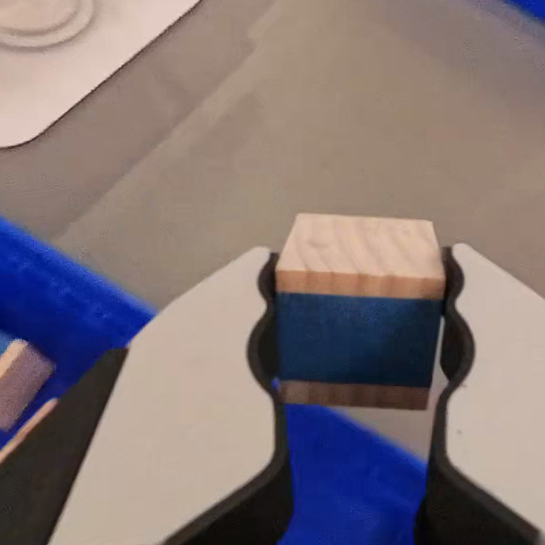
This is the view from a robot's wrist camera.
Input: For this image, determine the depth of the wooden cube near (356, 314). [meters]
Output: 0.12 m.
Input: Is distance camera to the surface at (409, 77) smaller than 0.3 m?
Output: No.
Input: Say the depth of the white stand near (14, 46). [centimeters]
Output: 43 cm.
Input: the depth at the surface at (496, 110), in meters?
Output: 0.40 m.
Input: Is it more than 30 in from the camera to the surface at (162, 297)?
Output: No.
